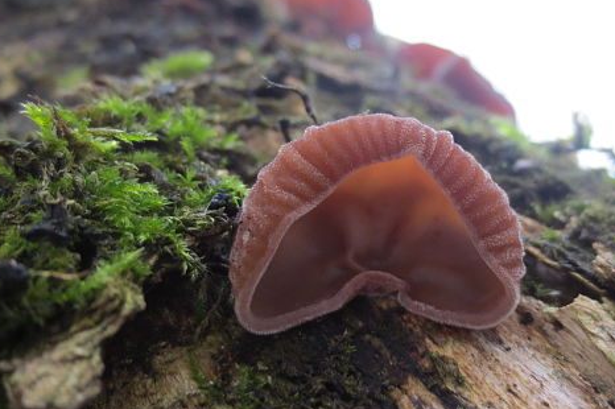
Q: How far does the spot at (601, 348) lie from the point of view of this shot (inches)? Roughly is fine.
A: Along the camera's viewing axis, the spot at (601, 348) is 3 inches out.
Q: Compute the norm of the vector from the moss clump near (180, 65) to the brown fungus cap near (376, 227). Answer in inches. Roughly is fine.
A: As the crow flies, the moss clump near (180, 65) to the brown fungus cap near (376, 227) is 3 inches.
Q: Find out if the brown fungus cap is farther than 7 inches from the camera
True or false?
A: false
